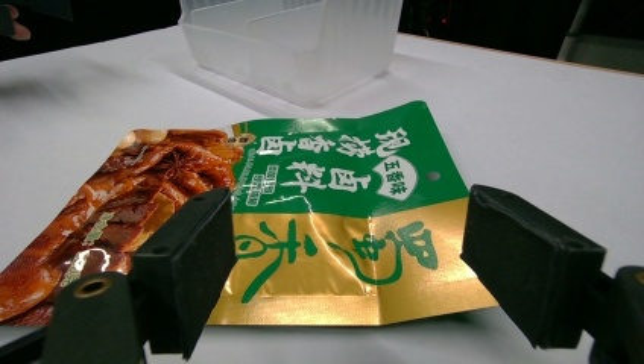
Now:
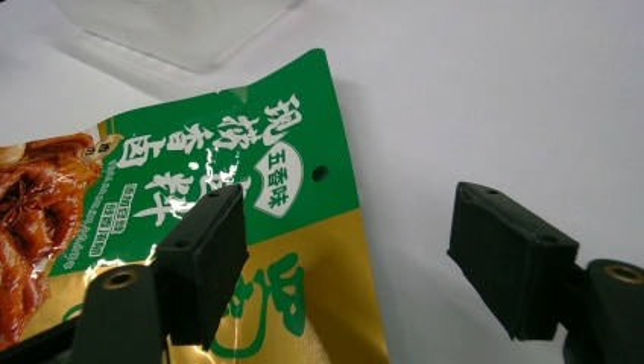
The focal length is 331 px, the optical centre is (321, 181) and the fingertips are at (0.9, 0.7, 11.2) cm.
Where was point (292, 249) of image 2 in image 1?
[417, 219]
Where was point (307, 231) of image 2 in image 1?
[428, 208]
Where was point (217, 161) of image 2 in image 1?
[341, 161]
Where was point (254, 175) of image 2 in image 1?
[373, 174]
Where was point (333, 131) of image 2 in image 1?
[438, 152]
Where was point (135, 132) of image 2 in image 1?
[268, 134]
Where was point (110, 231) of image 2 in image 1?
[261, 192]
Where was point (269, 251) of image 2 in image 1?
[397, 220]
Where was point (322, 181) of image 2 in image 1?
[436, 180]
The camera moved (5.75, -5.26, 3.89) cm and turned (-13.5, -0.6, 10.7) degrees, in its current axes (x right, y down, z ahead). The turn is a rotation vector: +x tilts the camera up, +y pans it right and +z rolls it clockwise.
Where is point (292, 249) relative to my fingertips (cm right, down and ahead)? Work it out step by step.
Match in image 1: (417, 219)
Lens distortion: small
Corrected for the turn = (417, 219) rotated by (13.5, 0.6, -10.7) degrees = (420, 122)
Parallax in x = 420 - 292 = 128 px
Pixels from centre = 420 - 321 = 99 px
Depth = (focal length * move right - pixels from centre * move ahead) / parallax = (331 * 5.75 - 99 * 3.89) / 128 = (1903.25 - 385.11) / 128 = 1518.14 / 128 = 11.9 cm
Right of the camera = (x - centre x) * depth / focal length = (292 - 321) * 11.9 / 331 = -1.0 cm
Down from the camera = (y - centre y) * depth / focal length = (249 - 181) * 11.9 / 331 = 2.4 cm
Offset = (right, down, depth) - fingertips = (-1.0, 2.4, 11.9) - (0.9, 0.7, 11.2) = (-1.9, 1.7, 0.7) cm
Is that point where the fingertips would close? no
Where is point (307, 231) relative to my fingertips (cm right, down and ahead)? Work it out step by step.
Match in image 1: (428, 208)
Lens distortion: small
Corrected for the turn = (428, 208) rotated by (13.5, 0.6, -10.7) degrees = (429, 109)
Parallax in x = 429 - 307 = 122 px
Pixels from centre = 429 - 321 = 108 px
Depth = (focal length * move right - pixels from centre * move ahead) / parallax = (331 * 5.75 - 108 * 3.89) / 122 = (1903.25 - 420.12) / 122 = 1483.13 / 122 = 12.2 cm
Right of the camera = (x - centre x) * depth / focal length = (307 - 321) * 12.2 / 331 = -0.5 cm
Down from the camera = (y - centre y) * depth / focal length = (231 - 181) * 12.2 / 331 = 1.8 cm
Offset = (right, down, depth) - fingertips = (-0.5, 1.8, 12.2) - (0.9, 0.7, 11.2) = (-1.4, 1.1, 1.0) cm
Is that point where the fingertips would close? maybe
